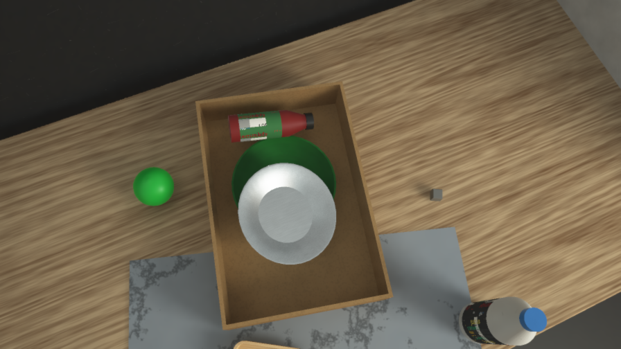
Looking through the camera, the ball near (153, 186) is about 75cm away.
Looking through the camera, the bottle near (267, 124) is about 77cm away.
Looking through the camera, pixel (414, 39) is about 95cm away.
